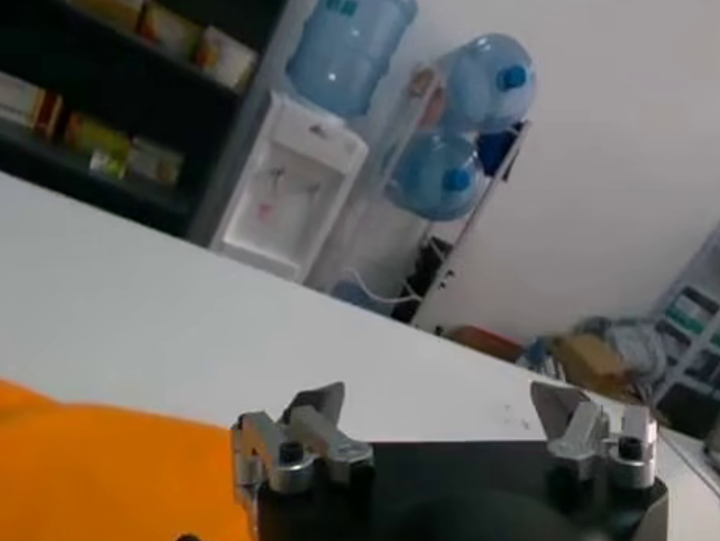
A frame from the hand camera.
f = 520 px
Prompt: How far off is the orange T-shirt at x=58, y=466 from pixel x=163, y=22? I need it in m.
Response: 1.50 m

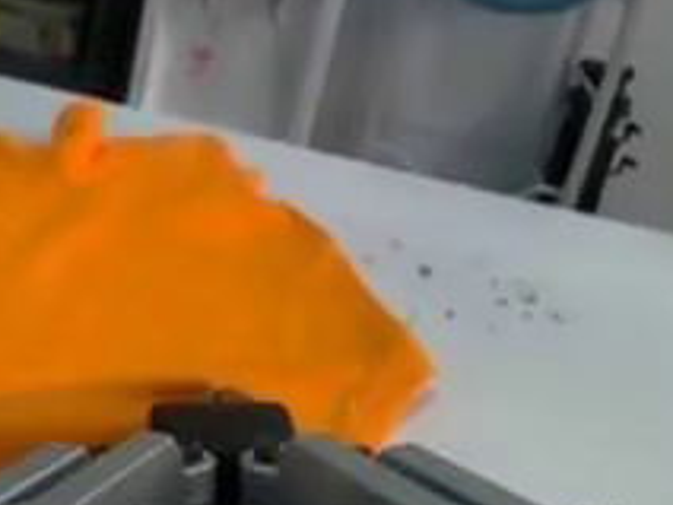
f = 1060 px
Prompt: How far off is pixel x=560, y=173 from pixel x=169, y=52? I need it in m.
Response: 0.74 m

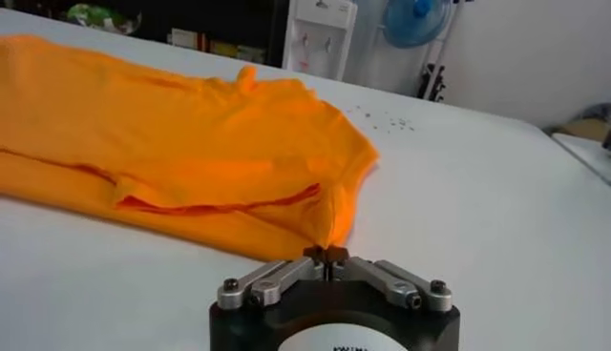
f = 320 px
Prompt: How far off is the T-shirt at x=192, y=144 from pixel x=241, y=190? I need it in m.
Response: 0.09 m

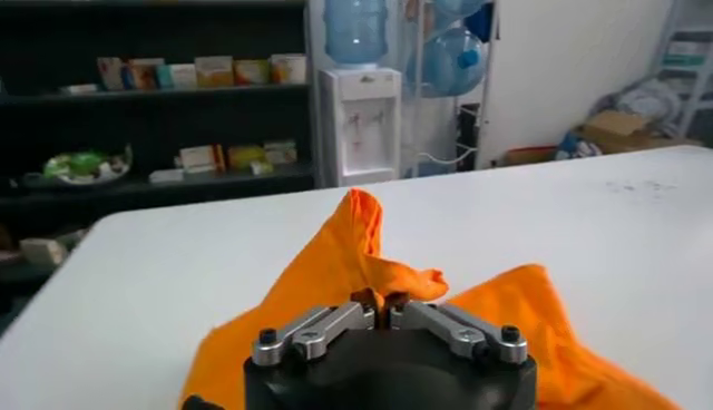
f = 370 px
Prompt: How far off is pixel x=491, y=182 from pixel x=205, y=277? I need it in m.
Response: 0.49 m

